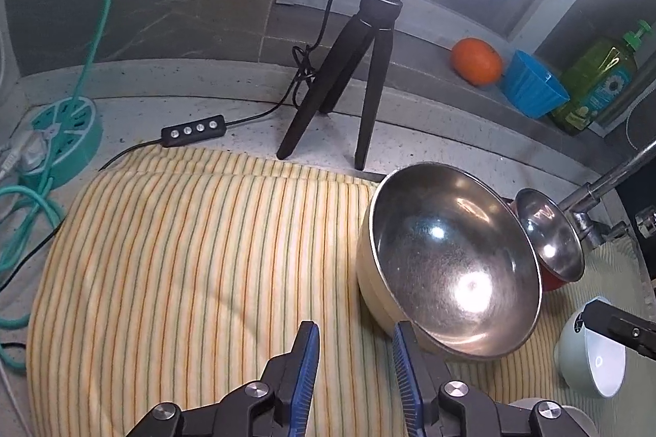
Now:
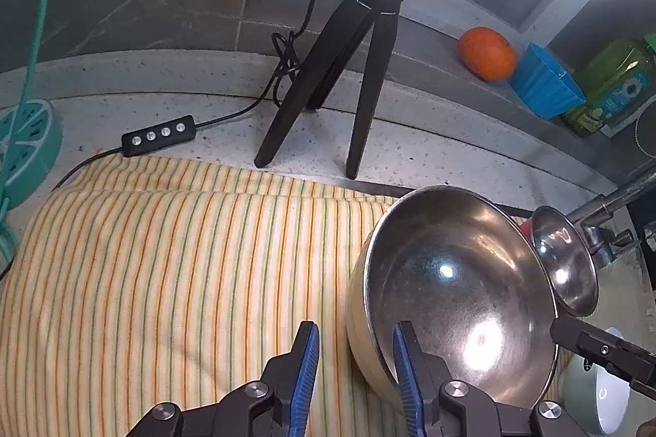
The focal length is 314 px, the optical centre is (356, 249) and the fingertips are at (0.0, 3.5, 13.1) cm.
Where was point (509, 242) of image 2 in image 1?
[493, 210]
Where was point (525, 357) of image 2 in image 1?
[513, 309]
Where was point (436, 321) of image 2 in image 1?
[431, 274]
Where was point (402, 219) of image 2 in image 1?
[397, 189]
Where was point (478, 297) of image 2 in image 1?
[467, 255]
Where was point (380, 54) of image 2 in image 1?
[380, 64]
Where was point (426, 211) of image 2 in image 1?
[417, 183]
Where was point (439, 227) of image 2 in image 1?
[429, 197]
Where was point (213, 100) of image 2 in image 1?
[238, 104]
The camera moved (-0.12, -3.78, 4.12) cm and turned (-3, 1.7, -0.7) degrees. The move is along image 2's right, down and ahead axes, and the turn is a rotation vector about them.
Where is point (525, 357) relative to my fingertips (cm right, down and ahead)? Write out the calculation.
In image 1: (513, 309)
Lens distortion: too large to triangulate
Depth by eye ≈ 17.7 cm
Right of the camera ≈ 11.1 cm
Down from the camera ≈ 7.1 cm
From the fingertips = (right, down, depth) − fingertips = (11.1, 7.1, 17.7) − (0.0, 3.5, 13.1) = (11.1, 3.6, 4.6) cm
Would closing now pinch that exact spot? no
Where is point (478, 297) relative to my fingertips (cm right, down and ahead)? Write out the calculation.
In image 1: (467, 255)
Lens distortion: small
With the camera's turn undone = (467, 255) rotated by (3, -1.7, 0.7) degrees = (457, 240)
Shift in y = 240 − 297 = -57 px
Pixels from centre = 240 − 249 = -9 px
Depth = (focal length × move down − pixels from centre × move ahead) ÷ shift = (314 × (-3.78) − (-9) × 4.12) ÷ (-57) = (-1186.92 − (-37.08)) ÷ (-57) = -1149.84 ÷ (-57) = 20.2 cm
Right of the camera ≈ 8.3 cm
Down from the camera ≈ 3.3 cm
From the fingertips = (right, down, depth) − fingertips = (8.3, 3.3, 20.2) − (0.0, 3.5, 13.1) = (8.3, -0.2, 7.1) cm
Would closing now pinch that exact spot? no
